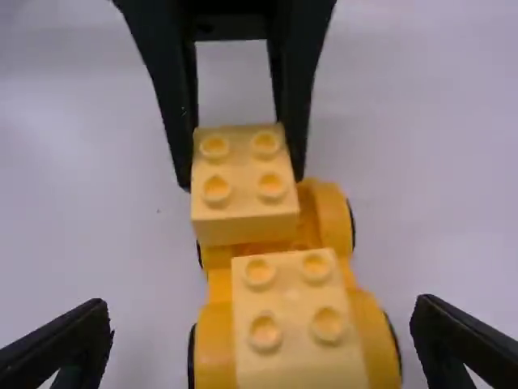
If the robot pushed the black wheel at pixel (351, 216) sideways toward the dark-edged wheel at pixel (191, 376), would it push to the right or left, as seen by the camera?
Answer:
Left.
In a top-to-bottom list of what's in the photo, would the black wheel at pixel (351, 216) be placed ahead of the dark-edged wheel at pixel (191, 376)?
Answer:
Yes.
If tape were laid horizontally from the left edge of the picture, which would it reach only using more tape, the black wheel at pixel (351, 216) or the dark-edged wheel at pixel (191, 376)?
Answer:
The black wheel.
